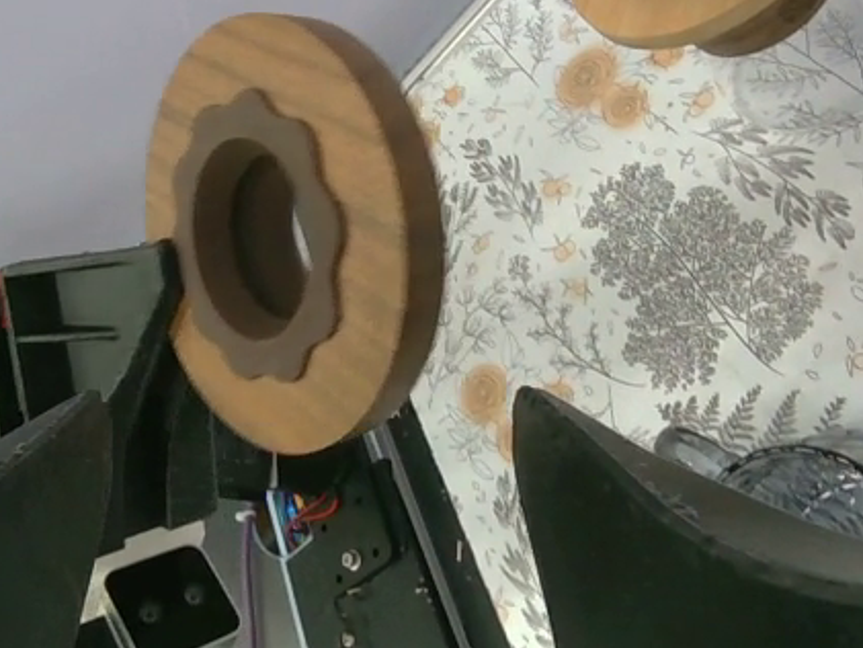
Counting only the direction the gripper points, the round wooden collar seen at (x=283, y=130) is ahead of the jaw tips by 2.1 inches.
